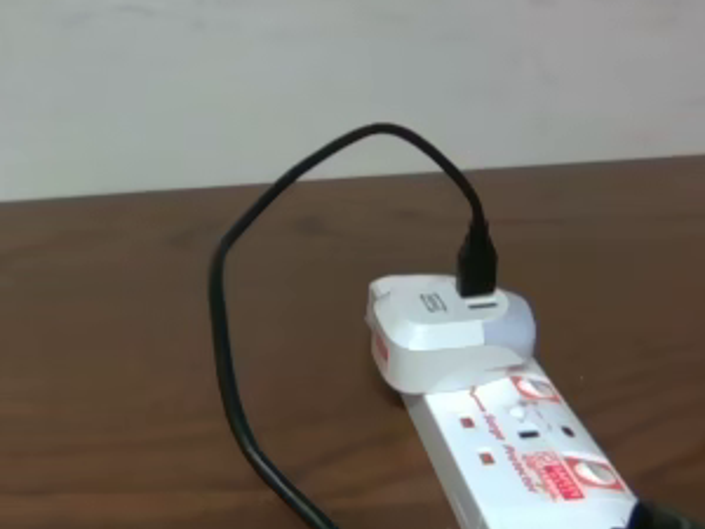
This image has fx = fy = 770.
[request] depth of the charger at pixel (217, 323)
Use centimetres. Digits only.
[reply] 44
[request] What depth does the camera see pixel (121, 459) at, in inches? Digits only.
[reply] 13
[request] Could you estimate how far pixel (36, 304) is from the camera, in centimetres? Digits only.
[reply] 45
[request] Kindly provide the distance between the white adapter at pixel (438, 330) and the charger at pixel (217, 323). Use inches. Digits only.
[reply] 6
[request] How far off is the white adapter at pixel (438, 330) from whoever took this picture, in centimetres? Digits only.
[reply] 35
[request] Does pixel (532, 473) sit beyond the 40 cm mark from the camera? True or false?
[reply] False
